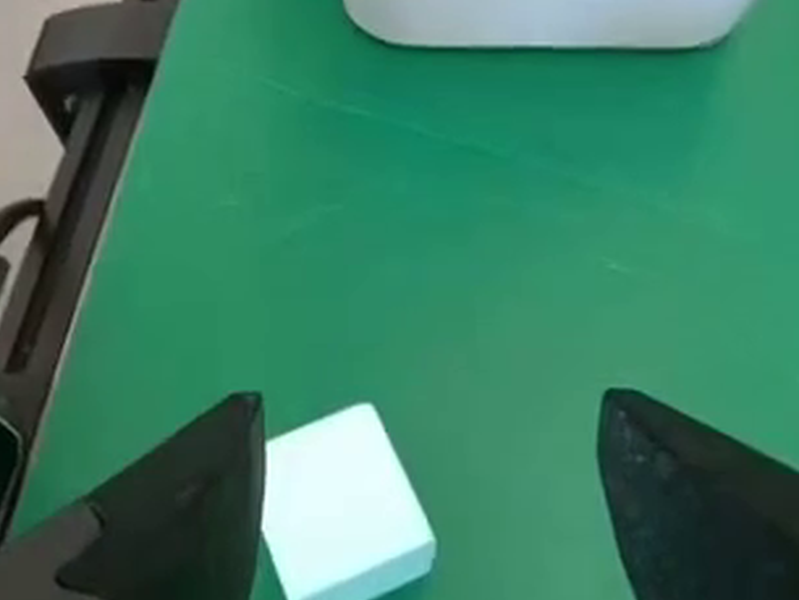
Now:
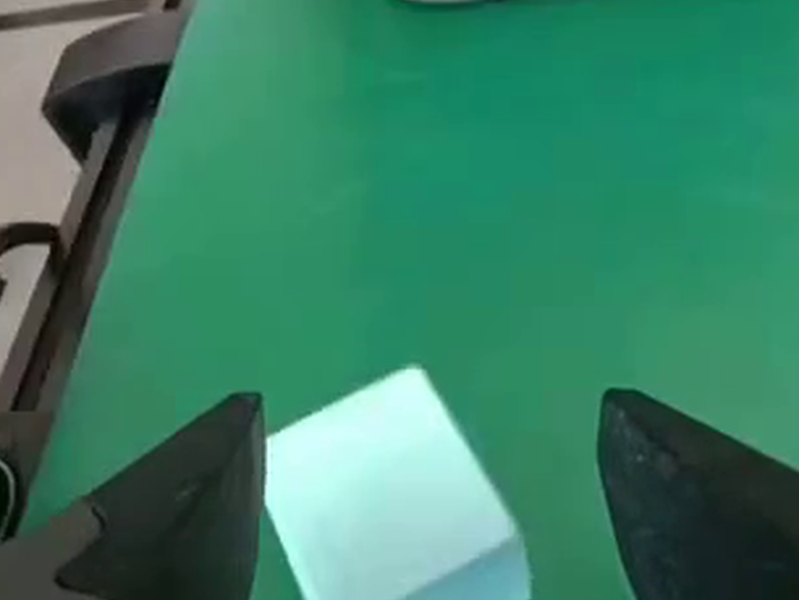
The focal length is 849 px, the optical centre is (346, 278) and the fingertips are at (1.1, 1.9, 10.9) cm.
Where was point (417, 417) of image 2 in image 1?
[369, 446]
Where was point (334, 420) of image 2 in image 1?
[304, 438]
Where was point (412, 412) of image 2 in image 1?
[361, 435]
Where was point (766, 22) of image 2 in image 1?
[664, 111]
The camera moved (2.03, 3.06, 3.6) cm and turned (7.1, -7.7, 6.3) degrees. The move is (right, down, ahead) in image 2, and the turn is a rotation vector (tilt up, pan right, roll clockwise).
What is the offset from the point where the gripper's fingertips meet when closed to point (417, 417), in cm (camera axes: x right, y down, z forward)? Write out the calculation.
Match in image 1: (369, 446)
Lens distortion: small
With the camera's turn undone = (369, 446) rotated by (-7.1, 7.7, -6.3) degrees = (512, 552)
Shift in y = 552 - 417 = 135 px
Pixels from centre = 552 - 278 = 274 px
Depth = (focal length · move down - pixels from centre · move ahead) / shift = (849 · 3.06 - 274 · 3.6) / 135 = (2597.94 - 986.4) / 135 = 1611.54 / 135 = 11.9 cm
Right of the camera = (x - centre x) · depth / focal length = (417 - 346) · 11.9 / 849 = 1.0 cm
Down from the camera = (y - centre y) · depth / focal length = (417 - 278) · 11.9 / 849 = 1.9 cm
From the fingertips = (right, down, depth) - fingertips = (1.0, 1.9, 11.9) - (1.1, 1.9, 10.9) = (-0.1, 0.0, 1.0) cm
Is that point where the fingertips would close? maybe
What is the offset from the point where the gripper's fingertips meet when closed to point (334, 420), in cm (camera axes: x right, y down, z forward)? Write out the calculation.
Match in image 1: (304, 438)
Lens distortion: small
With the camera's turn undone = (304, 438) rotated by (-7.1, 7.7, -6.3) degrees = (443, 548)
Shift in y = 548 - 420 = 128 px
Pixels from centre = 548 - 278 = 270 px
Depth = (focal length · move down - pixels from centre · move ahead) / shift = (849 · 3.06 - 270 · 3.6) / 128 = (2597.94 - 972) / 128 = 1625.94 / 128 = 12.7 cm
Right of the camera = (x - centre x) · depth / focal length = (334 - 346) · 12.7 / 849 = -0.2 cm
Down from the camera = (y - centre y) · depth / focal length = (420 - 278) · 12.7 / 849 = 2.1 cm
From the fingertips = (right, down, depth) - fingertips = (-0.2, 2.1, 12.7) - (1.1, 1.9, 10.9) = (-1.3, 0.2, 1.8) cm
Is that point where the fingertips would close? no
